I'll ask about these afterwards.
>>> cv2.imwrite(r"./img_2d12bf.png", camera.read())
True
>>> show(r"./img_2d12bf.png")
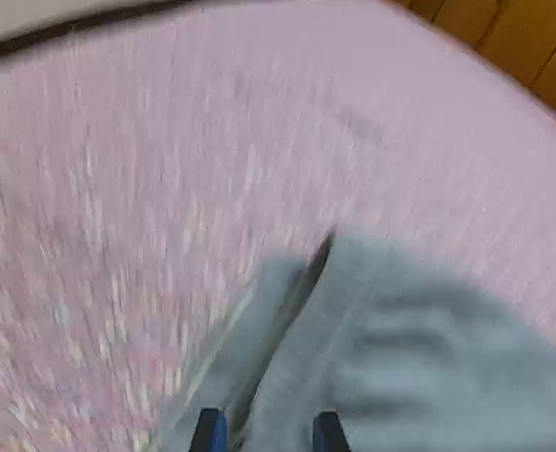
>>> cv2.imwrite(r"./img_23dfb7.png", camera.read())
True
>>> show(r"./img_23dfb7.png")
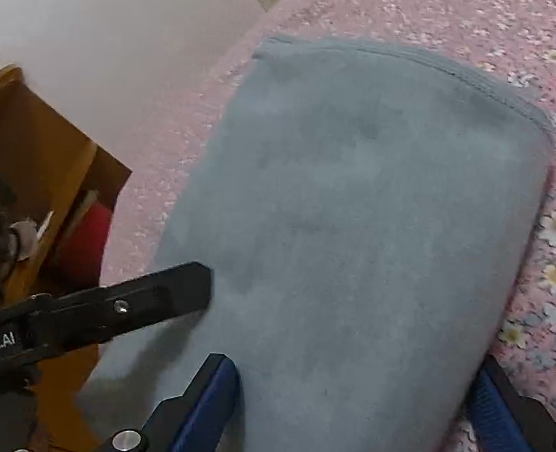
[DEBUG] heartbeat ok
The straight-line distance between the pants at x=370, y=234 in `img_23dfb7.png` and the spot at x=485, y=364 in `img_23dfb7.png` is 0.045 meters.
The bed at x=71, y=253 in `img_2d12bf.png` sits 0.184 meters from the camera.
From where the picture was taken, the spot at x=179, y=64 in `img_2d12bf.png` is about 0.363 meters away.
